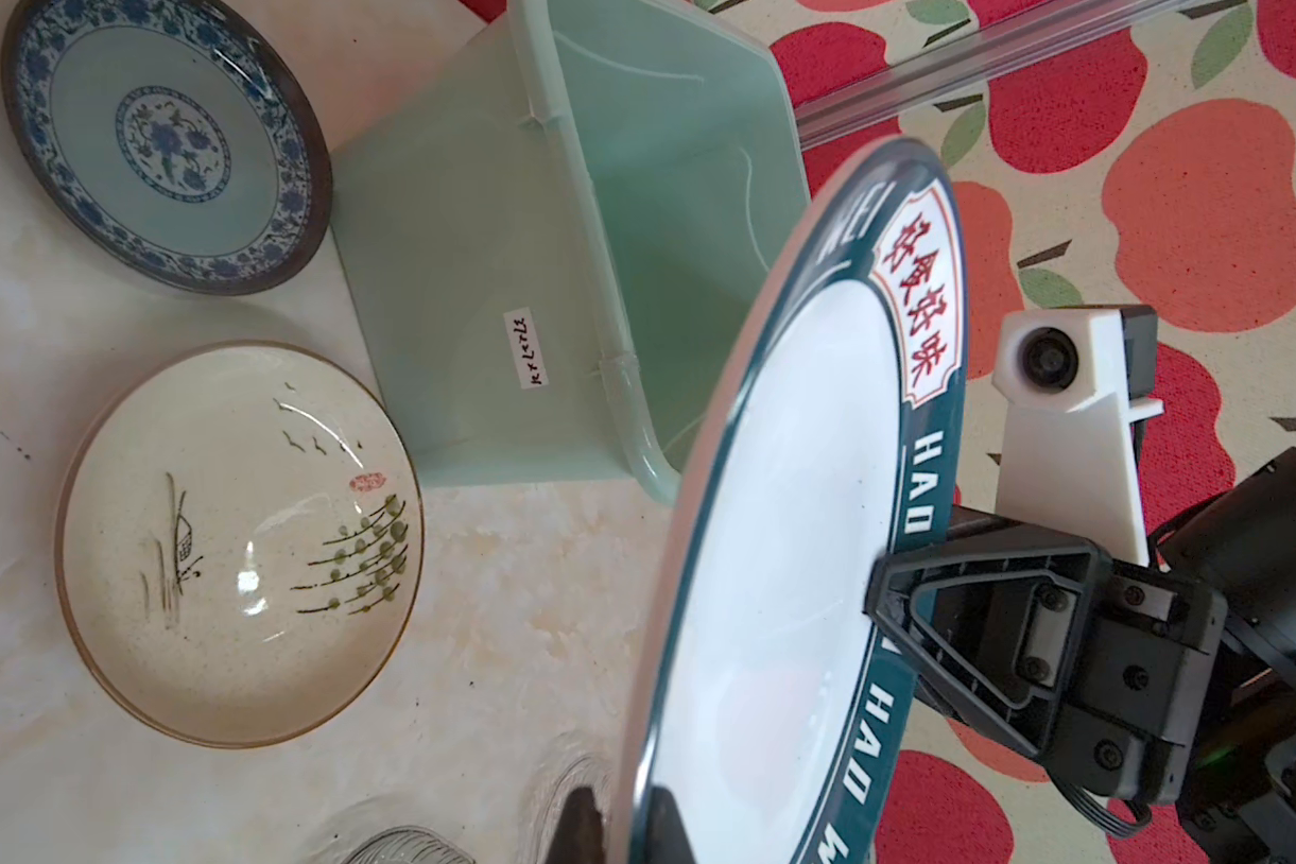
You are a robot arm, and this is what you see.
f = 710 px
### 300 millimeters wide hole, the cream plate at <238, 513> pass or not
(yes/no)
Yes.

### Depth of the lettered plate at <775, 689> from the viewer? Use millimeters.
The lettered plate at <775, 689> sits about 163 millimeters away.

